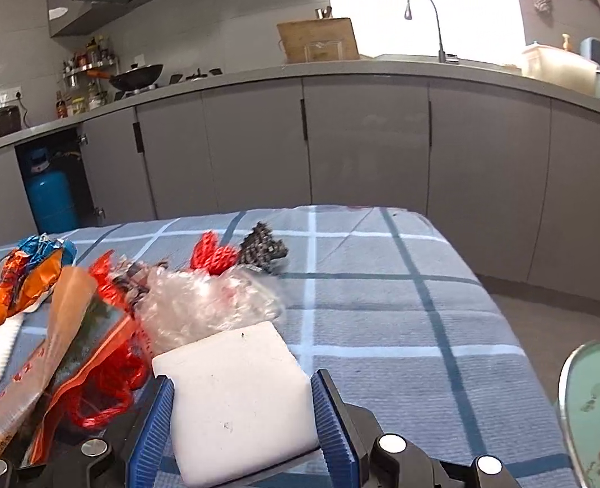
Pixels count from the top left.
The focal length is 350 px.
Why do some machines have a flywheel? A flywheel stores rotational energy and helps keep the machine's speed steady.
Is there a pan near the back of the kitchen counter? Yes, on the left.
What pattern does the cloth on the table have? A plaid of crossing stripes.
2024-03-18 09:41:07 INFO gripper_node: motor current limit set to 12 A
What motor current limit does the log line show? The log line shows a motor current limit of 12 A.
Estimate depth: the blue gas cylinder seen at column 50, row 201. 1496 mm
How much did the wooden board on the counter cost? Can't tell from the photo.
